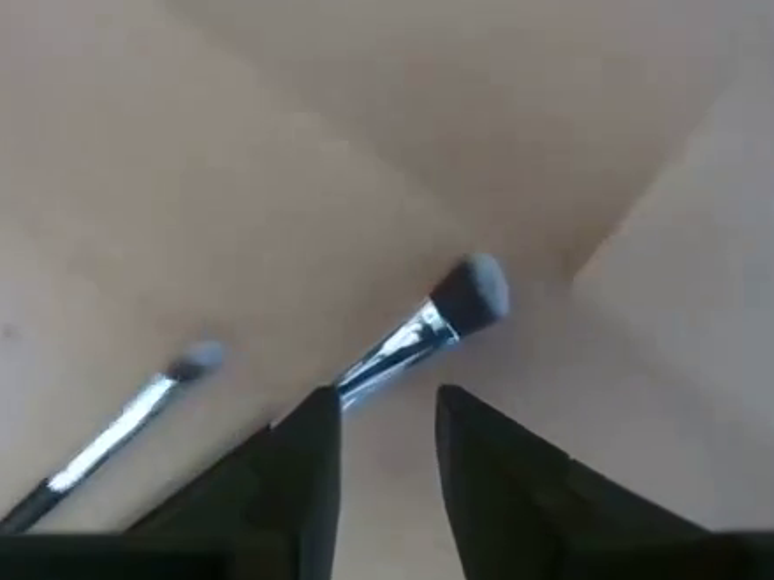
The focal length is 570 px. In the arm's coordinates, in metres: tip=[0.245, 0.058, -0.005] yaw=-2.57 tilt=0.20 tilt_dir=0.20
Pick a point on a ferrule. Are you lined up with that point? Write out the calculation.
Ferrule: pixel (391, 352)
Going straight down, the gripper lands at: (415, 364)
Offset right in the image ~ -0.006 m
Offset up in the image ~ 0.002 m
Image right, in the arm's axes = (cos(yaw), sin(yaw)) = (cos(-2.57), sin(-2.57)) = (-0.841, -0.541)
Image up, in the arm's axes = (-sin(yaw), cos(yaw)) = (0.541, -0.841)
Move = offset right * image right + offset up * image up = -0.006 * (-0.841, -0.541) + 0.002 * (0.541, -0.841) = (0.006, 0.002) m
Goal = tip + move = (0.245, 0.058) + (0.006, 0.002) = (0.251, 0.060) m
Length of the move = sqrt(0.006**2 + 0.002**2) = 0.006 m
Lined up (within 0.02 m)? 0.006 < 0.02, so yes
